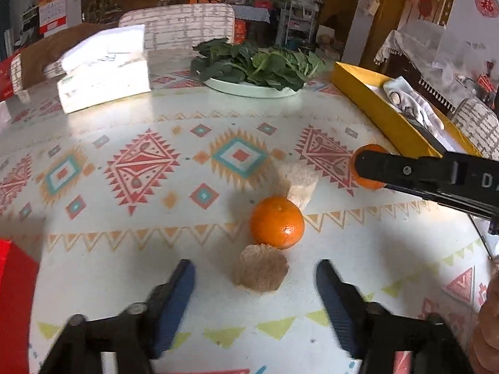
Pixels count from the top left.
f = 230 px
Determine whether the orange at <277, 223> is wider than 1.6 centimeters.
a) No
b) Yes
b) Yes
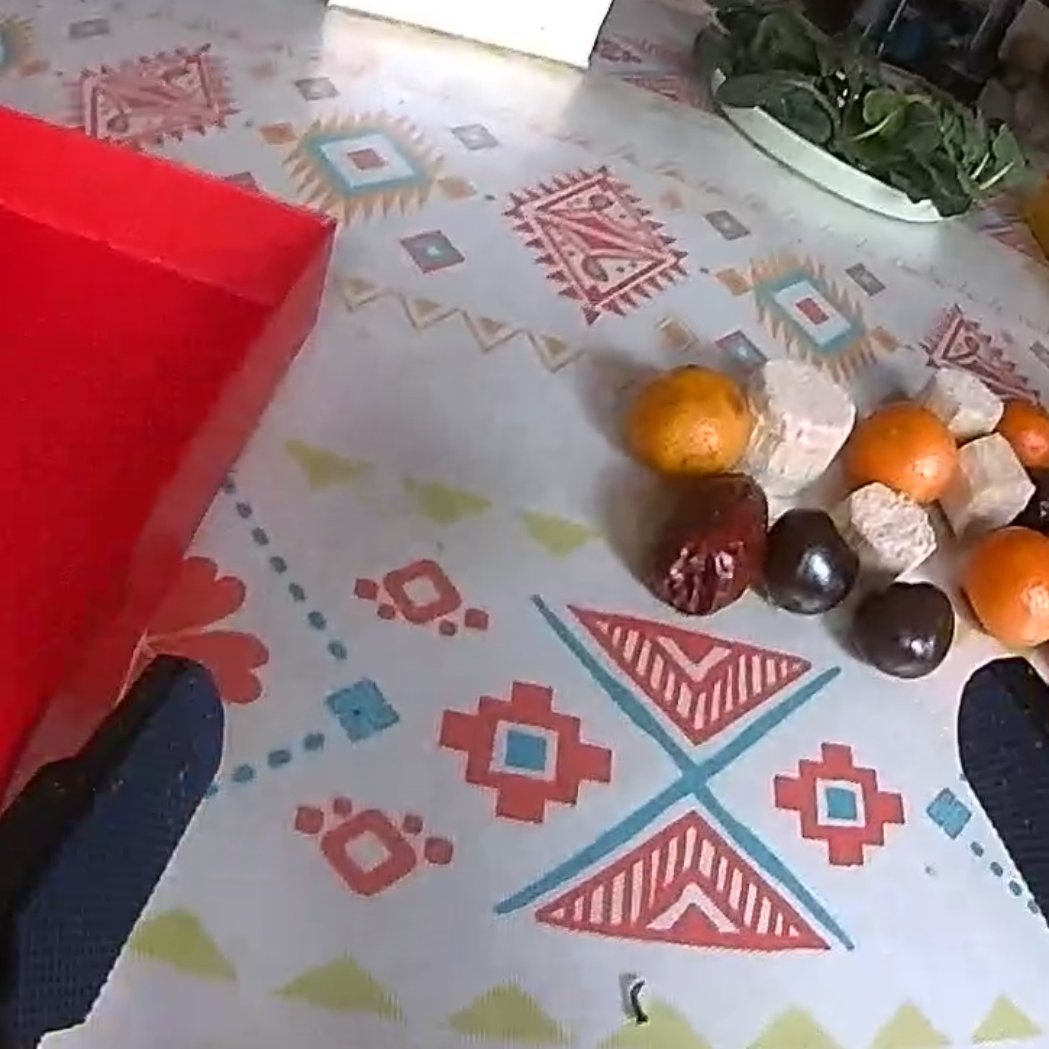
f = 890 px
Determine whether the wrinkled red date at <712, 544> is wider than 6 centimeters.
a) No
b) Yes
a) No
